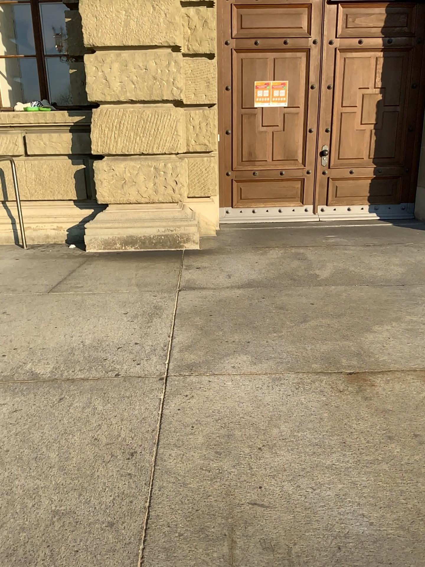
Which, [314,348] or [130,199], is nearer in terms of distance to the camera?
[314,348]

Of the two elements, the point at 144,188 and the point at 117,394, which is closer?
the point at 117,394

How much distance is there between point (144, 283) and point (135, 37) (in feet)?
8.19

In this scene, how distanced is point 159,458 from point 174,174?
3.63 metres

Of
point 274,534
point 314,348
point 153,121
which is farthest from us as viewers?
point 153,121

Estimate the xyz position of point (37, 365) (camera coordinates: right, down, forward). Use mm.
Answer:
(-946, 479, 2559)

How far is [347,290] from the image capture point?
3656mm

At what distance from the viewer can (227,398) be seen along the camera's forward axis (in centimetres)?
219

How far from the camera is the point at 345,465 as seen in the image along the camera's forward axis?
1739mm

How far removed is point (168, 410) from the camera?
2.11 metres

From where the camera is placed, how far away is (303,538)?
1.43 metres

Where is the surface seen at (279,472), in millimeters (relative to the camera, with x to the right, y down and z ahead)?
(245, 707, 1710)

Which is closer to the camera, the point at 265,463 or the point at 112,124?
the point at 265,463

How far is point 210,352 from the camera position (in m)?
2.66

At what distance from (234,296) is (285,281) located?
587 mm

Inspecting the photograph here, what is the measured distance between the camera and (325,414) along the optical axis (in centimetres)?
206

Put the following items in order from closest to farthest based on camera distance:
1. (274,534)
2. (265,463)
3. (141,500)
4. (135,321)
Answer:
(274,534)
(141,500)
(265,463)
(135,321)

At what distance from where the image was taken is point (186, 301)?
11.4 ft

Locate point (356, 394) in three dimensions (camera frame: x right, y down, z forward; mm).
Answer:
(681, 550, 2211)

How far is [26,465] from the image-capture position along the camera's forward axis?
1.78 m

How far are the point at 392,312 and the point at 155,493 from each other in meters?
2.17

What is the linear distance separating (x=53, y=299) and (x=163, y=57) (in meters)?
2.71

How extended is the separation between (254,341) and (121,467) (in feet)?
4.07
